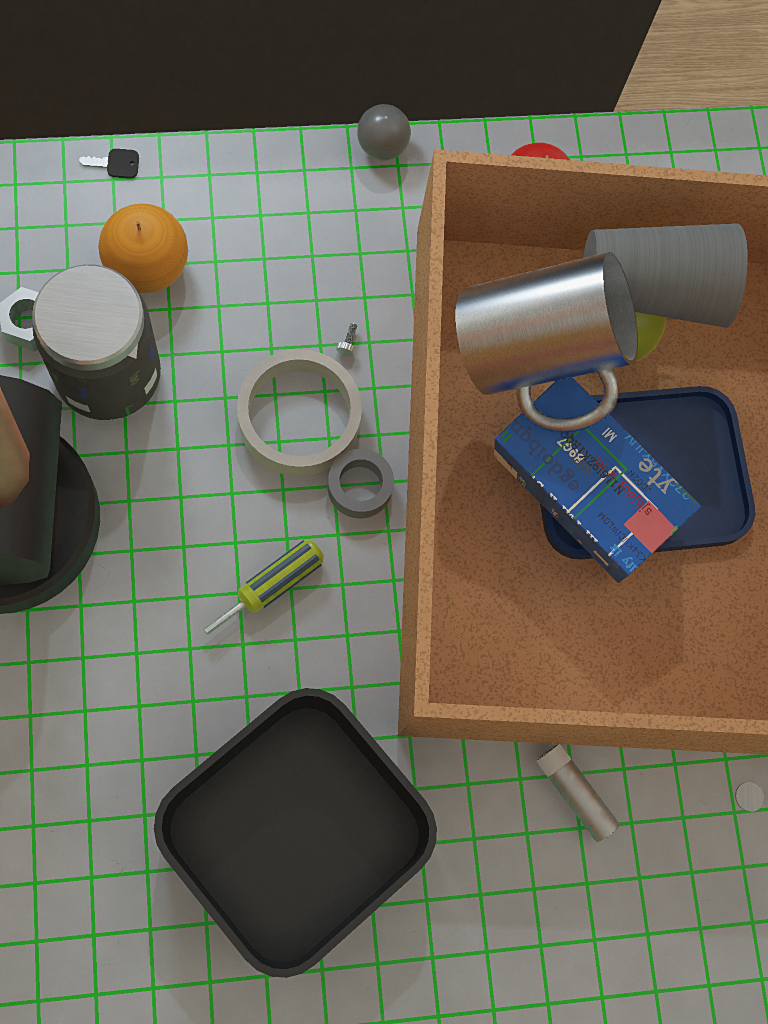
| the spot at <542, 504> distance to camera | 0.968 m |
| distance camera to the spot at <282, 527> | 0.967 m |
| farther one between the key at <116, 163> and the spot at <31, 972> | the key at <116, 163> |
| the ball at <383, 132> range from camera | 1.017 m |
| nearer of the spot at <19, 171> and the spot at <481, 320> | the spot at <481, 320> |
